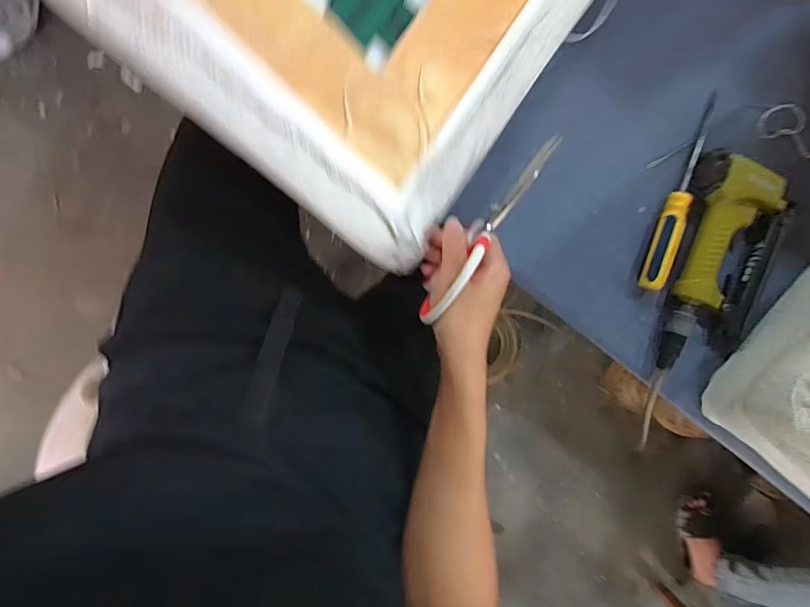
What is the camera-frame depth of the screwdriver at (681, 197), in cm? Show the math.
Edges: (716, 93), (647, 290)
True size across the view ≈ 24.3 cm
Size in pixels = √((716 − 647)² + (290 − 93)²) = 209 px
Focal length ≈ 450 px
Depth = focal length × true size ÷ size in pixels = 450 × 24.3 ÷ 209 = 52.3 cm
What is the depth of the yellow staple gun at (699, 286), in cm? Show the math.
Edges: (720, 150), (669, 370)
True size across the view ≈ 25.8 cm
Size in pixels = √((720 − 669)² + (370 − 150)²) = 226 px
Depth = focal length × true size ÷ size in pixels = 450 × 25.8 ÷ 226 = 51.4 cm
